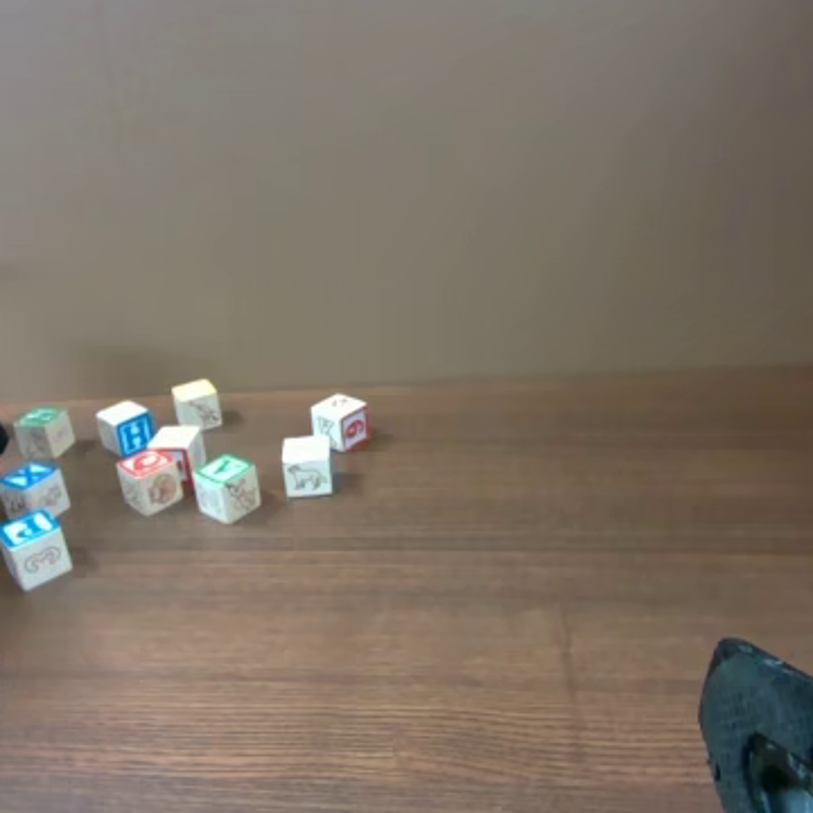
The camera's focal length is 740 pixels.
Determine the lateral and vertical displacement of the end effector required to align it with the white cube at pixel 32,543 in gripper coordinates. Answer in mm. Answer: left 180 mm, down 170 mm
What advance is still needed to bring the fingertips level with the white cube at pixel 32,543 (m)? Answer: 0.267 m
